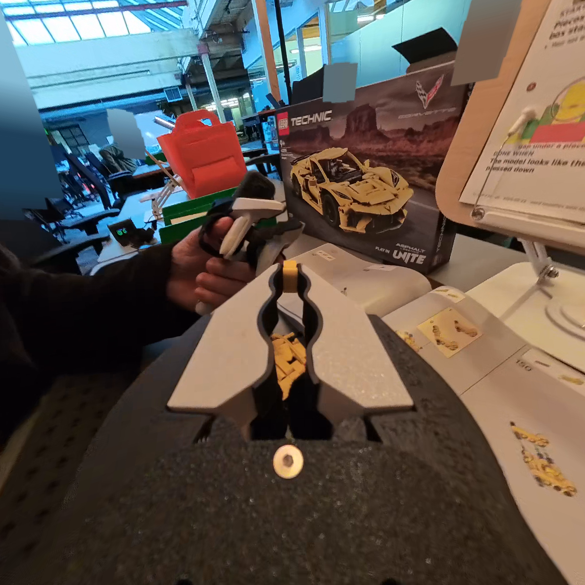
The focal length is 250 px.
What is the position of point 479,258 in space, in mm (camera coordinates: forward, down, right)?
(411, -56, 313)

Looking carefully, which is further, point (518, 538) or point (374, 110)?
point (374, 110)

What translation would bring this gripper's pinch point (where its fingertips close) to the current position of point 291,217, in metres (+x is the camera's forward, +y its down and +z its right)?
(0.482, -0.178, -0.003)

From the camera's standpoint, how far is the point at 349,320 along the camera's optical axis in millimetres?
93

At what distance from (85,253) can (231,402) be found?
10.030 ft

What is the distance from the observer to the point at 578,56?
0.641 ft

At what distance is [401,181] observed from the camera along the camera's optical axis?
36.5 cm

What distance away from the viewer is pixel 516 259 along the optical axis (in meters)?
0.39

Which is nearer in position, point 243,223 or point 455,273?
point 243,223

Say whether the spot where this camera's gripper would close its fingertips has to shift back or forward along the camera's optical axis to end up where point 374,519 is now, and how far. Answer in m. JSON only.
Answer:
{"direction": "back", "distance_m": 0.110}

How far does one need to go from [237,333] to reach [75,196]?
655.7 cm

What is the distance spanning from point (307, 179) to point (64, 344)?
495 mm

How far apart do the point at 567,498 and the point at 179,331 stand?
0.39 metres

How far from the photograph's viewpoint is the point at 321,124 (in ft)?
1.44

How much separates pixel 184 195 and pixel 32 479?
1.39 metres

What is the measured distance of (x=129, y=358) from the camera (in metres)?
0.35

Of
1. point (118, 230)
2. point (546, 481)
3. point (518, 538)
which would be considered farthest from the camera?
point (118, 230)

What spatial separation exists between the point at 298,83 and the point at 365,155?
133.6 centimetres

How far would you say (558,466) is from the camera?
0.18 metres

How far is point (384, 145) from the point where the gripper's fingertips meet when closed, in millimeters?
321

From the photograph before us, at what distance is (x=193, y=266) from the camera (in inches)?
11.52

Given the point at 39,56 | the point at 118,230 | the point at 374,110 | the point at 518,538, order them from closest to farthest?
the point at 518,538
the point at 374,110
the point at 118,230
the point at 39,56

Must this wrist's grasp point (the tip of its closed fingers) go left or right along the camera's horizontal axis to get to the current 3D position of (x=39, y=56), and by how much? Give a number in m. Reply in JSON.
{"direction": "left", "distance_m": 4.430}

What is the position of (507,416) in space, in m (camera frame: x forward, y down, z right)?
(0.217, 0.109, 0.189)

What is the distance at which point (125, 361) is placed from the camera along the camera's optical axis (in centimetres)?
34.2

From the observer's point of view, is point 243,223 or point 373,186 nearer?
point 243,223

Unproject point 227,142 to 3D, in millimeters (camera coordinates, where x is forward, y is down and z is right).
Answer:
(1015, -620, -268)
